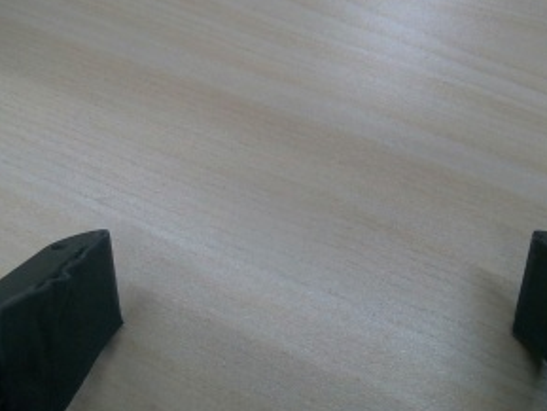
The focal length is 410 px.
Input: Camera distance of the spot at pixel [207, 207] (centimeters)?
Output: 11.5
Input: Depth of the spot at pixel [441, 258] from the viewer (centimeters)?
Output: 10.8
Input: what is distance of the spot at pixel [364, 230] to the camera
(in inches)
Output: 4.4
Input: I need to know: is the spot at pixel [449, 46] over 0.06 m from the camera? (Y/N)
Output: Y
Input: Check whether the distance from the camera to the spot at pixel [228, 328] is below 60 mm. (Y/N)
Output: N
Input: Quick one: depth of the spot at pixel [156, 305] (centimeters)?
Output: 10.3
